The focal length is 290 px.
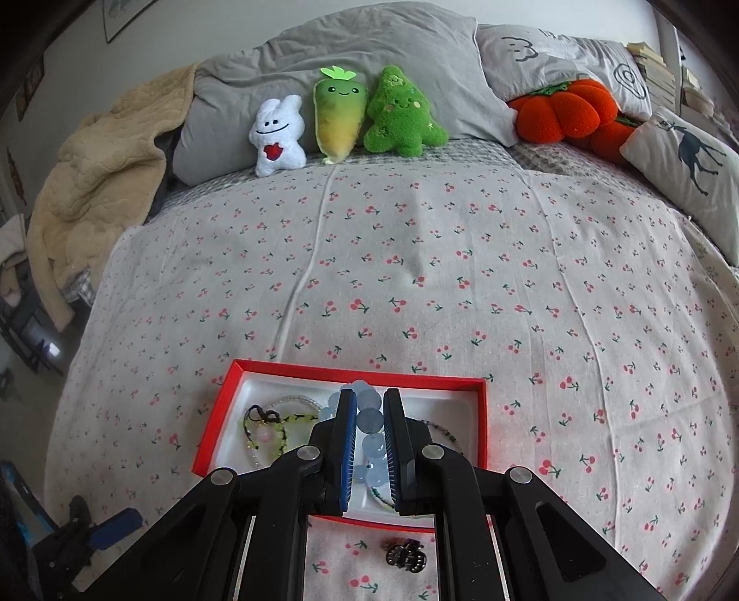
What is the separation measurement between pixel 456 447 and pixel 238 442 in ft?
0.480

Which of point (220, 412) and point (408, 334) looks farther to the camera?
point (408, 334)

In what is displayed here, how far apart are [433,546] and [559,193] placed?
45.8 centimetres

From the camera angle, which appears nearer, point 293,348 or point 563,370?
point 563,370

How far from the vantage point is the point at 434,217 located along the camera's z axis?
1.040ft

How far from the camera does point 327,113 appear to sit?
1.406 feet

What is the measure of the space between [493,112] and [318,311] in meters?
0.627

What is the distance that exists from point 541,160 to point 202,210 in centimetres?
68.1

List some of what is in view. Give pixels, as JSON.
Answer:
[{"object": "thin dark-beaded bracelet", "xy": [441, 429]}]

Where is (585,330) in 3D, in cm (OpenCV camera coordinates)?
(20.7, 0.5, 21.9)

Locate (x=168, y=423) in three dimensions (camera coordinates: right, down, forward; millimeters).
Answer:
(-197, 95, 214)

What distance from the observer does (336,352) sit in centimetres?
24.8

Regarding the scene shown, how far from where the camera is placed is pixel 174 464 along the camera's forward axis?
0.189 m

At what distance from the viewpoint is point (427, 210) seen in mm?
321

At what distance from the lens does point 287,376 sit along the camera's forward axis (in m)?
0.195

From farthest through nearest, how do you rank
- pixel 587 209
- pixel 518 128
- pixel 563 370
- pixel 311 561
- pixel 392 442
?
pixel 518 128 → pixel 587 209 → pixel 563 370 → pixel 311 561 → pixel 392 442

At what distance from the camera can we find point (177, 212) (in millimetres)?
419

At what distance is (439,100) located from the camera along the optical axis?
0.453 meters
